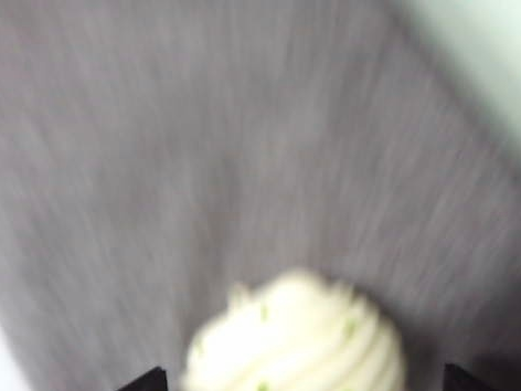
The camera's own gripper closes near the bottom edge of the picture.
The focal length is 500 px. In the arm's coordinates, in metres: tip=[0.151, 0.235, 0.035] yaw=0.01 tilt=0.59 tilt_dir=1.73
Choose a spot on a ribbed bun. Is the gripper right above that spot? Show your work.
Ribbed bun: at (294, 387)
Going straight down, the gripper lands at: (308, 383)
Gap right in the picture ~ -0.002 m
Gap up in the picture ~ 0.000 m
Picture right, in the arm's axes = (cos(yaw), sin(yaw)) = (cos(0.01), sin(0.01)) = (1.000, 0.010)
Picture up, in the arm's axes = (-sin(yaw), cos(yaw)) = (-0.010, 1.000)
Move = gap right * picture right + gap up * picture up = -0.002 * (1.000, 0.010) + 0.000 * (-0.010, 1.000) = (-0.002, 0.000) m
New position = tip + move = (0.151, 0.235) + (-0.002, 0.000) = (0.149, 0.235) m
Distance to move = sqrt((-0.002)**2 + 0.000**2) = 0.002 m
Lined up (within 0.02 m)? 0.002 < 0.02, so yes
